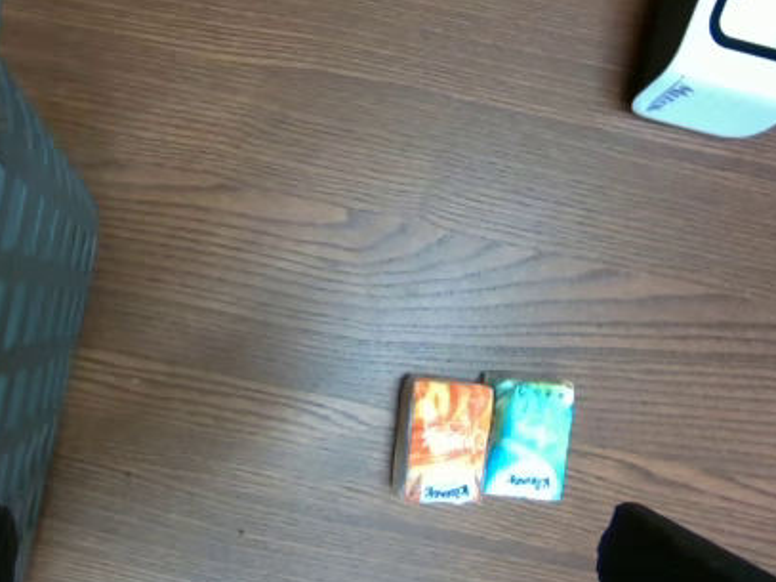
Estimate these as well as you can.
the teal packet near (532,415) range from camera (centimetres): 38
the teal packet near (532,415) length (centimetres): 7
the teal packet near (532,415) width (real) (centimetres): 5
